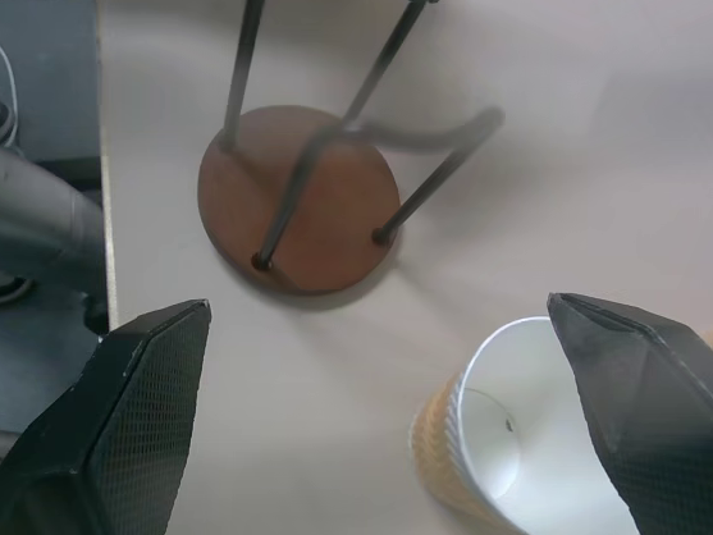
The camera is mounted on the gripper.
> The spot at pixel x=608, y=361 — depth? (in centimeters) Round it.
8 centimeters
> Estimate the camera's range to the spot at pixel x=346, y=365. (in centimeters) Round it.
25 centimeters
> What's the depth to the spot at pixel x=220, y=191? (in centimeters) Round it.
26 centimeters
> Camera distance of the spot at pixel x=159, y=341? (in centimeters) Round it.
7 centimeters
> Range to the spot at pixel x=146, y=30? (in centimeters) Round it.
29 centimeters
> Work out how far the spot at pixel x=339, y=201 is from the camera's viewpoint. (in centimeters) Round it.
27 centimeters
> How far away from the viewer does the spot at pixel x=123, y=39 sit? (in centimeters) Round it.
28 centimeters
